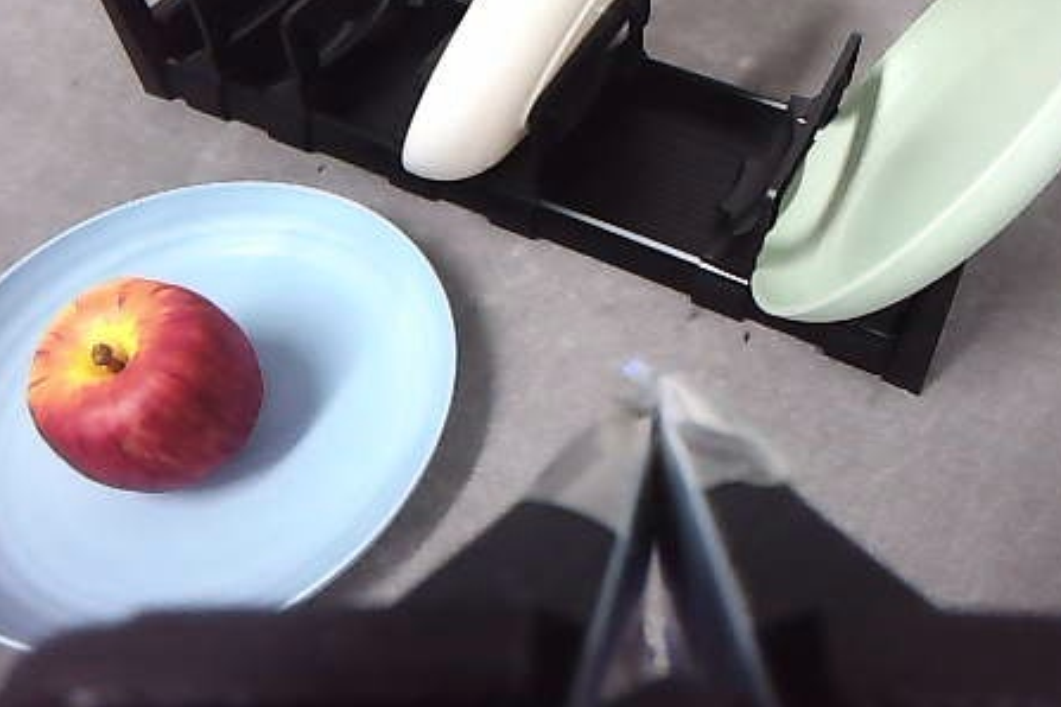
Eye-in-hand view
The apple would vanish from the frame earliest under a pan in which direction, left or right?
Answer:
right
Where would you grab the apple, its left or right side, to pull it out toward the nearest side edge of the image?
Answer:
left
